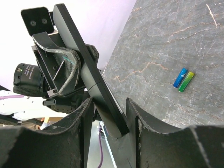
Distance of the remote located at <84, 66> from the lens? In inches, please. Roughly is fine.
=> 5 in
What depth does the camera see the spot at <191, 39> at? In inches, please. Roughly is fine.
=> 11 in
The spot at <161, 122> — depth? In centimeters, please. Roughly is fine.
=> 8 cm
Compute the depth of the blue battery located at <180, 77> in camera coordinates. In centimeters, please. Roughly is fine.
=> 28 cm
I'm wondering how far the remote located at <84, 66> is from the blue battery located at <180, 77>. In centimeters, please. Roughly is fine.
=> 22 cm
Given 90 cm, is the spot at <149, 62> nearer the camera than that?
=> yep
